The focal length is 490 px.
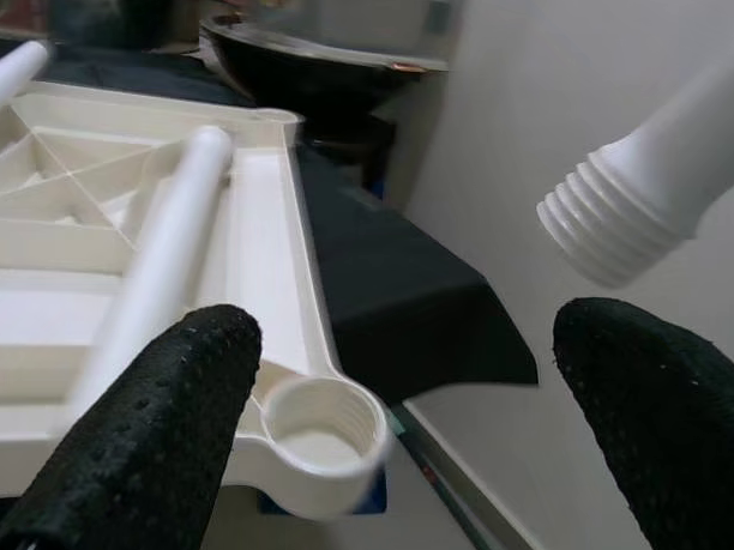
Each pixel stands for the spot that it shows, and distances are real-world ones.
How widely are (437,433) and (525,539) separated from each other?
0.23 meters

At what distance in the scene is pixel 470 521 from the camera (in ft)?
2.94

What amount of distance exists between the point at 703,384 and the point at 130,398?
0.255ft

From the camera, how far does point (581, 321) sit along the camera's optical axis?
94 mm

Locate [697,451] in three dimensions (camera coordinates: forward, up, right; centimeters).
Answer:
(6.5, -2.4, 4.4)

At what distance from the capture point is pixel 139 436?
2.40 inches

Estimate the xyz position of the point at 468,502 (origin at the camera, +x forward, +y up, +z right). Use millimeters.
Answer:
(907, -425, 189)

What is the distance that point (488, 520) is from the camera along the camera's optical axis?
34.56 inches

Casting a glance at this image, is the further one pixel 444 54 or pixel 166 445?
pixel 444 54

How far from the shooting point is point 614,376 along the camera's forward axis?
83 mm

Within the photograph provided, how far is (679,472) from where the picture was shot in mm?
68

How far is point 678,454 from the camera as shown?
68 millimetres

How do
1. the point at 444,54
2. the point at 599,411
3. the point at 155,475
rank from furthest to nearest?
1. the point at 444,54
2. the point at 599,411
3. the point at 155,475

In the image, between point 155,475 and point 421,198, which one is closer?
point 155,475

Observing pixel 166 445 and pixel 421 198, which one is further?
pixel 421 198

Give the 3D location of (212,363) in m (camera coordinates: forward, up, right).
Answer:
(0.080, -0.014, -0.025)

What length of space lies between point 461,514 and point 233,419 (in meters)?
0.94

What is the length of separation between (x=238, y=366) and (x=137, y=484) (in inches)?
1.36

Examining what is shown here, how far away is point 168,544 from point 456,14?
894 mm

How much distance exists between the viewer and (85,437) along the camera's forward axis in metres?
0.06

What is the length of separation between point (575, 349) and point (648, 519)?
32mm

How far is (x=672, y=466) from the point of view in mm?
69

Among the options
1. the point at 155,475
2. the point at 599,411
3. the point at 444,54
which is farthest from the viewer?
the point at 444,54
